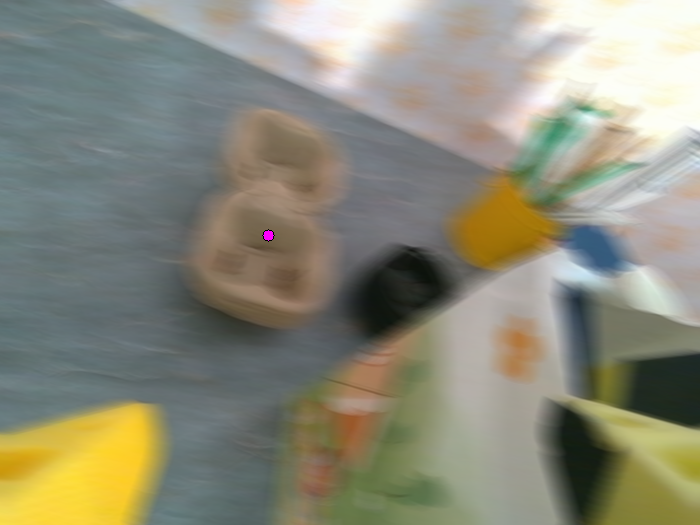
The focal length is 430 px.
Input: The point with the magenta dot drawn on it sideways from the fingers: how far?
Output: 7.3 cm left
